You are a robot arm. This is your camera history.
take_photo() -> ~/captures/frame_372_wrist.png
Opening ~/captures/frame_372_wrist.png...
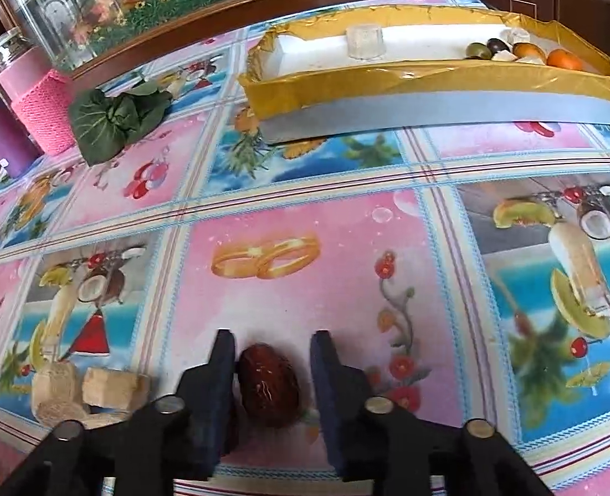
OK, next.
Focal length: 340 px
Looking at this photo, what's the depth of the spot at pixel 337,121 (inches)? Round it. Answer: 8 in
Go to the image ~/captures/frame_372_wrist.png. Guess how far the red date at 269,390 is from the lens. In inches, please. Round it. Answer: 4 in
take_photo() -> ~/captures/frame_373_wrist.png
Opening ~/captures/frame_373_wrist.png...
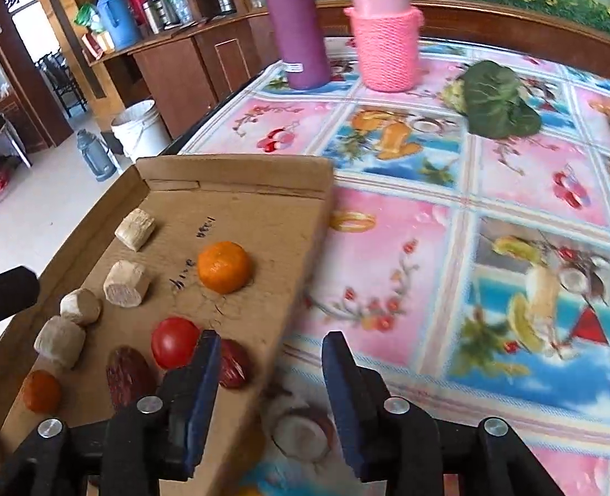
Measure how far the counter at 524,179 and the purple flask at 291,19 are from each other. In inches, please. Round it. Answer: 12 in
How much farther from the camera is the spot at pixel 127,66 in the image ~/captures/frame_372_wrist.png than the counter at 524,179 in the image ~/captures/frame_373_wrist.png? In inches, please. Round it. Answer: 31 in
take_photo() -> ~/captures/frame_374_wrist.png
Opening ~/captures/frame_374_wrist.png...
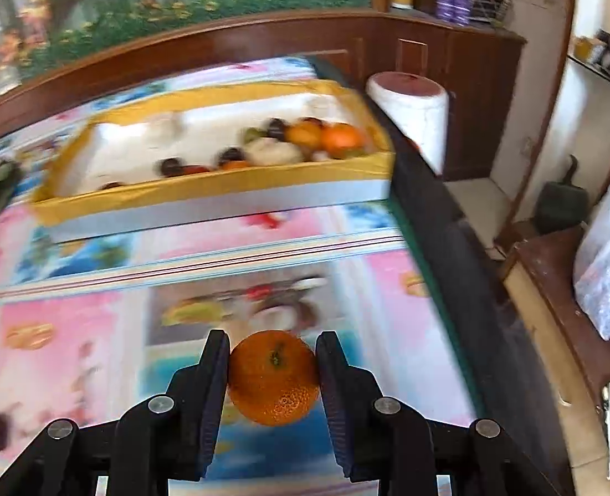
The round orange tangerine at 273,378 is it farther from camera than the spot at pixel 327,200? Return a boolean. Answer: False
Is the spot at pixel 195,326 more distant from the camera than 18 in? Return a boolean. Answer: False
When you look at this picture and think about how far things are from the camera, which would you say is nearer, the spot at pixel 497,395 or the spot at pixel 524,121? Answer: The spot at pixel 497,395
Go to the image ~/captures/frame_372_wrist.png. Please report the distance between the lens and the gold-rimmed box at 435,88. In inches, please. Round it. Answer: 7 in
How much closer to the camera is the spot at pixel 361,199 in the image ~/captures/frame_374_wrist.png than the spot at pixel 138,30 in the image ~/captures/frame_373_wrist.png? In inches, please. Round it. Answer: 42 in
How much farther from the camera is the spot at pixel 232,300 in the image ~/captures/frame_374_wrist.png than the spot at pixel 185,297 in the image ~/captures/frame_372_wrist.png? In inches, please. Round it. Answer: 2 in
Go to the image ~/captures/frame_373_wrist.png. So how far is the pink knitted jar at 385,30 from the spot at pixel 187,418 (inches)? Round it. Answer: 15 in
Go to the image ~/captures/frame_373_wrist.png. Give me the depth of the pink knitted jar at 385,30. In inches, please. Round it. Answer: 12 in
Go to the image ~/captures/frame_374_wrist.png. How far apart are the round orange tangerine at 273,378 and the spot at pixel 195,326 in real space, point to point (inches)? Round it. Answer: 4 in
